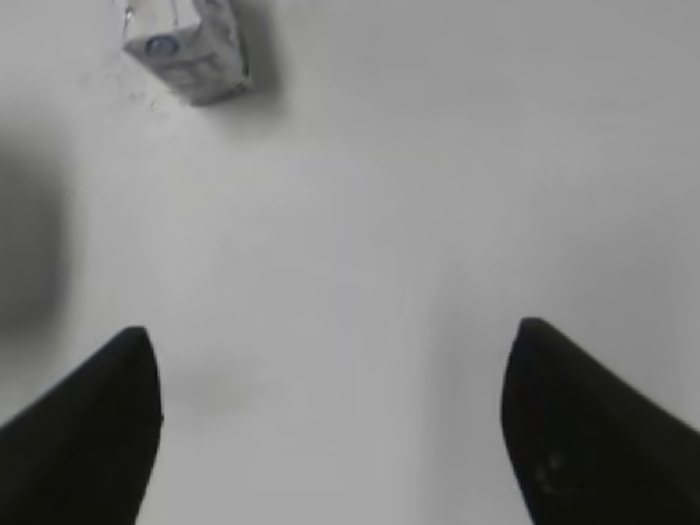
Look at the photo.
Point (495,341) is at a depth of 15.4 inches.
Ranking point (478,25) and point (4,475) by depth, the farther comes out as point (478,25).
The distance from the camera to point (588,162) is 15.5 inches.
